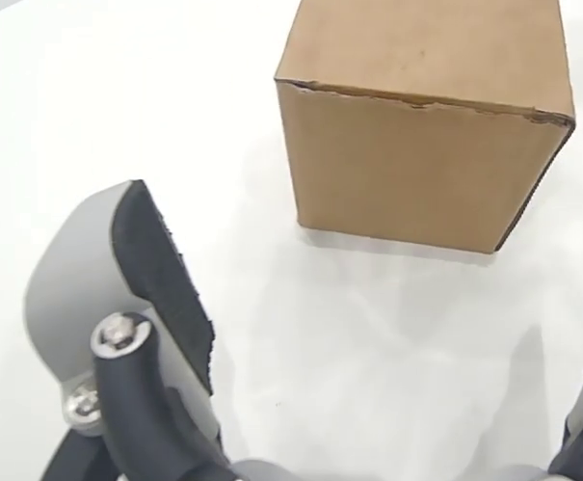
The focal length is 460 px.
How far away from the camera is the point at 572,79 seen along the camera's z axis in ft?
0.714

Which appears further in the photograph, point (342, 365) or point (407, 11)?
point (342, 365)

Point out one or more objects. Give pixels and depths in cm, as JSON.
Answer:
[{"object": "carton", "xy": [423, 103], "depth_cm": 11.8}]

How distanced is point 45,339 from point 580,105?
0.789 feet

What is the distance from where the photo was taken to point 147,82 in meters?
0.242

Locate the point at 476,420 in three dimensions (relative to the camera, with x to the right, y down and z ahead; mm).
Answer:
(63, 63, 154)

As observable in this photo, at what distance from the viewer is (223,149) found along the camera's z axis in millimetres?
219

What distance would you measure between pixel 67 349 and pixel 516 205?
13.0 centimetres

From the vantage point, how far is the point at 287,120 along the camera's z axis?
137 millimetres

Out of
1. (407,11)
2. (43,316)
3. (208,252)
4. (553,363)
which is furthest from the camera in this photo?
(208,252)

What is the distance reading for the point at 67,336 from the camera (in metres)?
0.089

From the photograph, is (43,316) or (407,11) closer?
(43,316)

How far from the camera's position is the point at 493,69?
11.7 centimetres

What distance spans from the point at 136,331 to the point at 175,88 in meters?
0.183

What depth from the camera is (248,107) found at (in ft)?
0.752

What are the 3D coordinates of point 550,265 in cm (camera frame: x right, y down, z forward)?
(10.6, 1.1, 17.5)

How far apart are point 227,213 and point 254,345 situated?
0.058 m

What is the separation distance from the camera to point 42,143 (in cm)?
23.0
